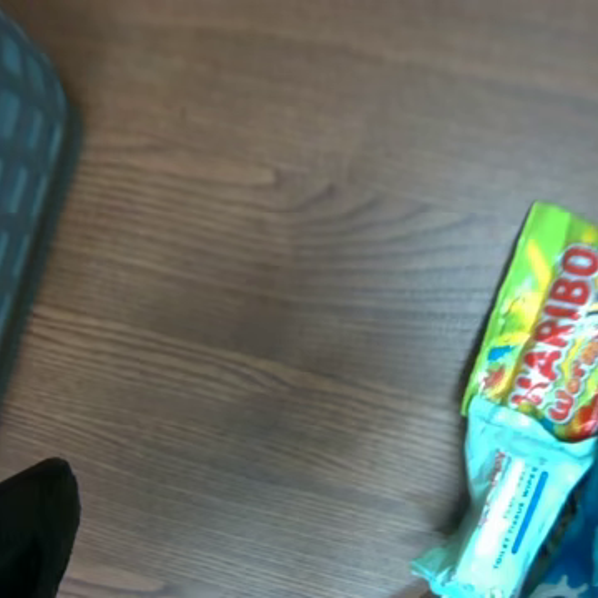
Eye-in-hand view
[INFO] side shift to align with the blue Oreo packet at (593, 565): right by 0.134 m
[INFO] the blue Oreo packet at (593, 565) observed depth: 0.300 m
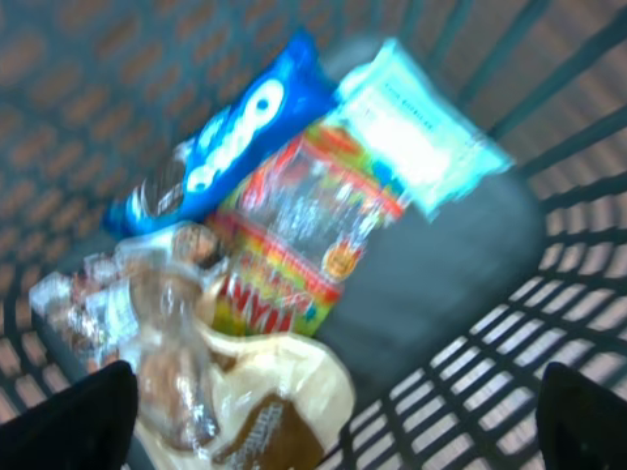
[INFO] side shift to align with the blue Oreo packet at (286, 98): left by 0.031 m
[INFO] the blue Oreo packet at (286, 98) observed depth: 0.292 m
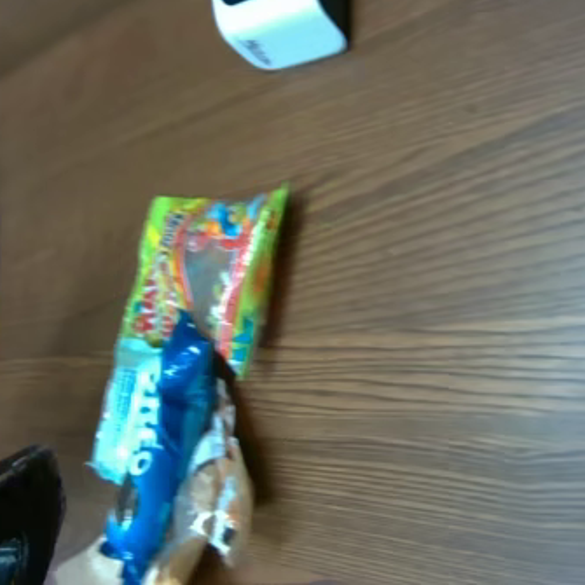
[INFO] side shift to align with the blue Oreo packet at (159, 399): left by 0.126 m
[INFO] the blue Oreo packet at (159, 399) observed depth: 0.407 m
